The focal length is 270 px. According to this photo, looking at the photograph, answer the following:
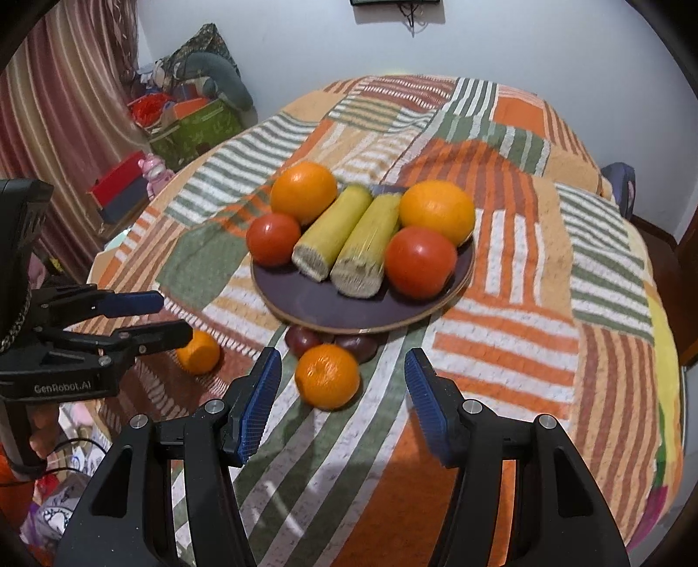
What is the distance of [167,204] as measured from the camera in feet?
1.118

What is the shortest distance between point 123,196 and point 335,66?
3.732 feet

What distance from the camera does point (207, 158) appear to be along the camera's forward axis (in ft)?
1.217

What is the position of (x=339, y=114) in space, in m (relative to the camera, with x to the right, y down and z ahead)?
(-0.004, -0.328, 0.430)

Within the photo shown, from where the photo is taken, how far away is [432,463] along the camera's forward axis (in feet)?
0.373

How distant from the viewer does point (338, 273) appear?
188 millimetres

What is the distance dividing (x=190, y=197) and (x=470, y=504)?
0.443m

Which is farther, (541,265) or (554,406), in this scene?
(541,265)

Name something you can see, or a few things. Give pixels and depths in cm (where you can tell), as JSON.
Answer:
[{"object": "curtain", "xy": [53, 109]}, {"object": "dark plate", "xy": [314, 301], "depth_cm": 19.9}]

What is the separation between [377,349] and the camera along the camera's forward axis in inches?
6.77

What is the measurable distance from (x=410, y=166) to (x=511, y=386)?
0.904ft

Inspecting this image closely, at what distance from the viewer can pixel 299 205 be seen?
223 millimetres

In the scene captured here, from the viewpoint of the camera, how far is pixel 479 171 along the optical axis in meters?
0.288

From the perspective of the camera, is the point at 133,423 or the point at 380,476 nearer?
the point at 133,423

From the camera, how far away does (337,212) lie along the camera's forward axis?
22.7 cm

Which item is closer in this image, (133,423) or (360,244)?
(133,423)

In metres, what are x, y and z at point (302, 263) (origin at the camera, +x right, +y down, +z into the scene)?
(-0.031, -0.020, 0.214)

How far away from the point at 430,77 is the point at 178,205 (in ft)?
2.003
